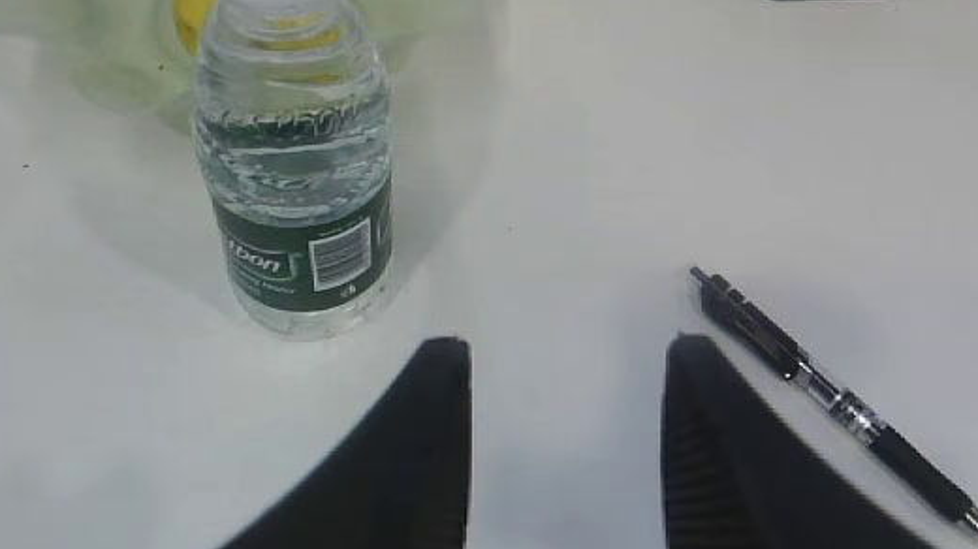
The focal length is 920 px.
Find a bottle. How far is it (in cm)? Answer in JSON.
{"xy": [299, 117], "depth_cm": 25.7}
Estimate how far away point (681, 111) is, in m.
0.448
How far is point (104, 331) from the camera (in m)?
0.342
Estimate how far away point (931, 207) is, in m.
0.430
